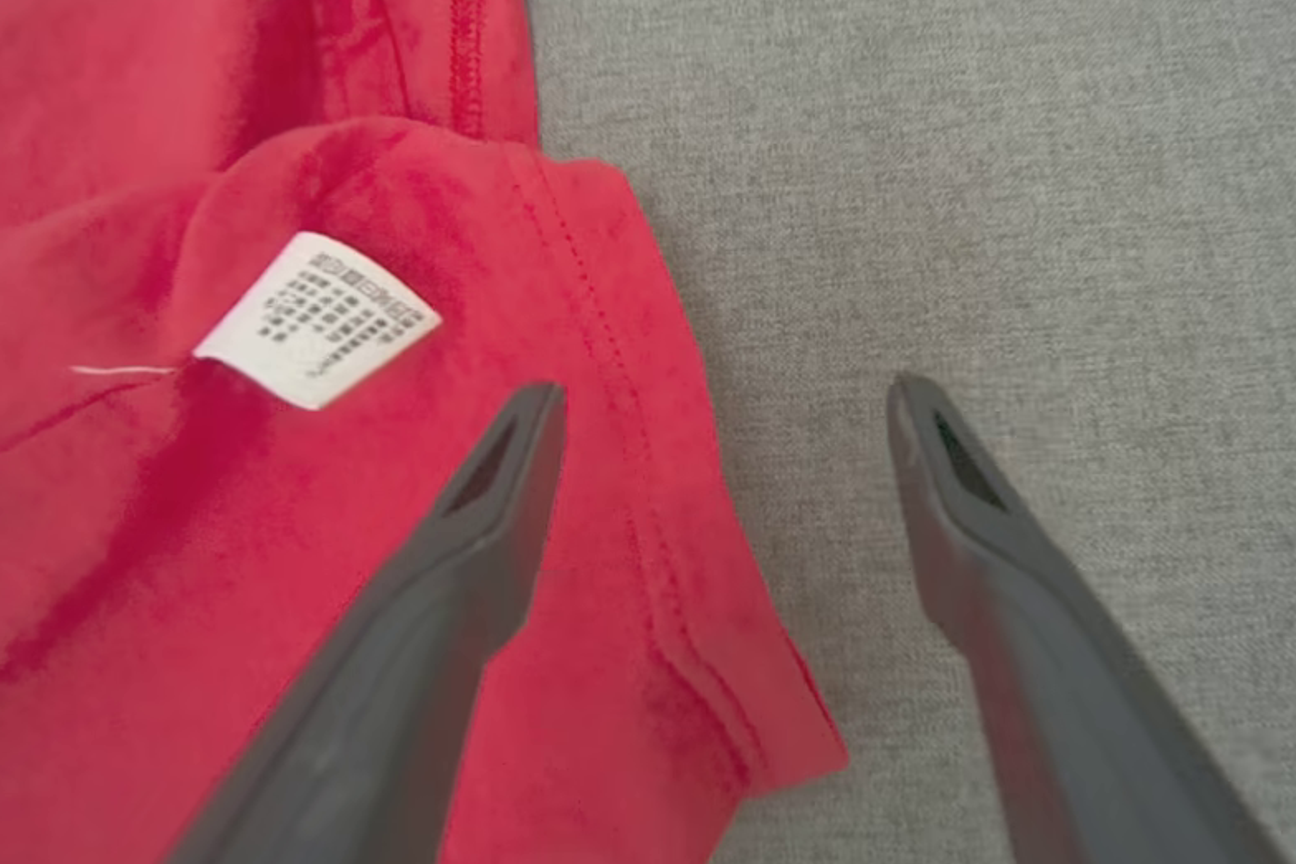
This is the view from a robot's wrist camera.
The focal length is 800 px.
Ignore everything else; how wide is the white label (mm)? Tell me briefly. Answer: 22 mm, roughly.
